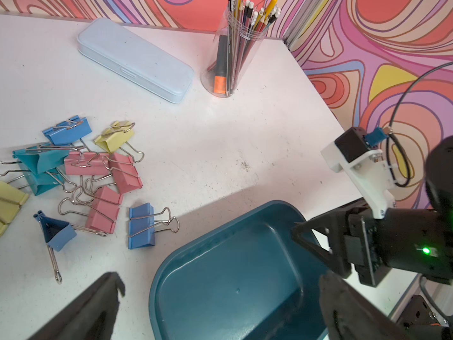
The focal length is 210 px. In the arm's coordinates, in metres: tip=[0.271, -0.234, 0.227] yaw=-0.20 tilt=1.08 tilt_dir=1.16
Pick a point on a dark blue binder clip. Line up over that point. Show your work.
Dark blue binder clip: pixel (69, 130)
Going straight down, the gripper lands at: (152, 302)
Gap right in the picture ~ -0.148 m
Gap up in the picture ~ 0.190 m
Picture right, in the arm's axes = (cos(yaw), sin(yaw)) = (cos(-0.20), sin(-0.20)) = (0.980, -0.199)
Picture up, in the arm's axes = (-sin(yaw), cos(yaw)) = (0.199, 0.980)
Move = gap right * picture right + gap up * picture up = -0.148 * (0.980, -0.199) + 0.190 * (0.199, 0.980) = (-0.107, 0.216) m
Target = tip + move = (0.271, -0.234) + (-0.107, 0.216) = (0.164, -0.018) m
Distance to move = sqrt((-0.107)**2 + 0.216**2) = 0.241 m
Lined up before moving (within 0.02 m)? 0.241 >= 0.02, so no
